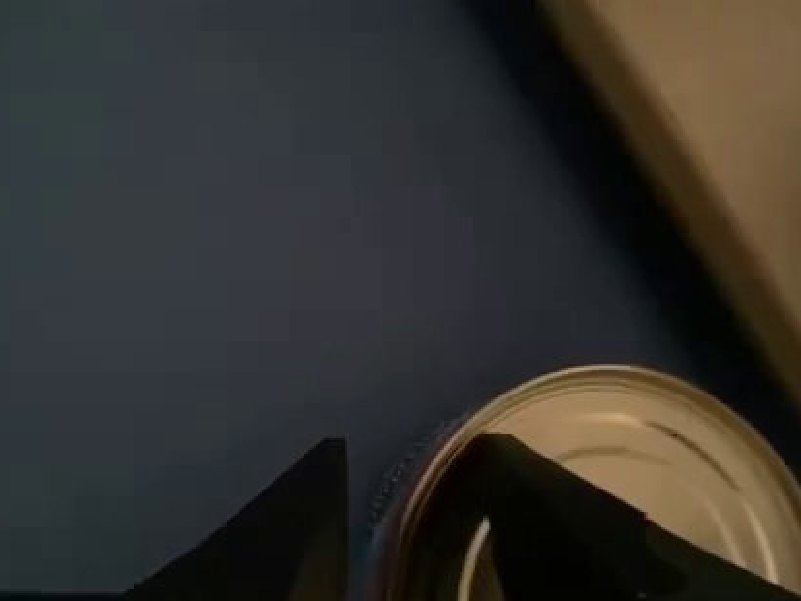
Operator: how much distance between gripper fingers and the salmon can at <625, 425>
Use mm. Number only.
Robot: 36
